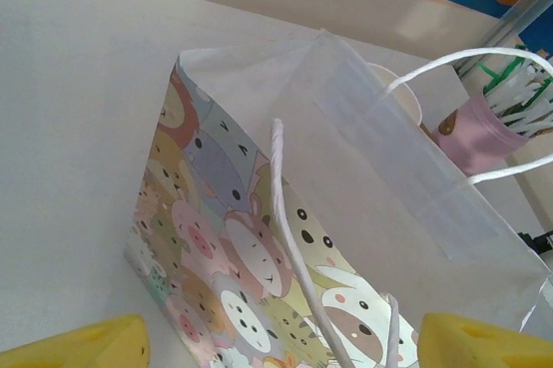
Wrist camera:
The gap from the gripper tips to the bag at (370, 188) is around 20.7 centimetres.
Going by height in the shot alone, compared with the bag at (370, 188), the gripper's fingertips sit lower.
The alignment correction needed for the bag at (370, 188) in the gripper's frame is 6.6 centimetres to the right and 5.3 centimetres down.
